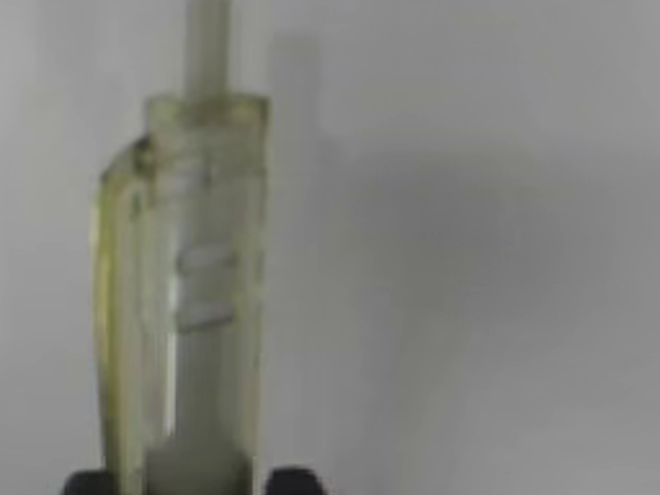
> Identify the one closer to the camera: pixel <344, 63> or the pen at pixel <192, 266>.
the pen at pixel <192, 266>
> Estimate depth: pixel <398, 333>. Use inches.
5.7 in
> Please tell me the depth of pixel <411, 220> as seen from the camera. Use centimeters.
14.3 cm
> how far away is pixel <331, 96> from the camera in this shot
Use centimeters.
14.0 cm
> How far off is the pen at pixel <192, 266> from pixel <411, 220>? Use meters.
0.040 m
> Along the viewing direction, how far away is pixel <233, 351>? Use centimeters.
11.2 cm
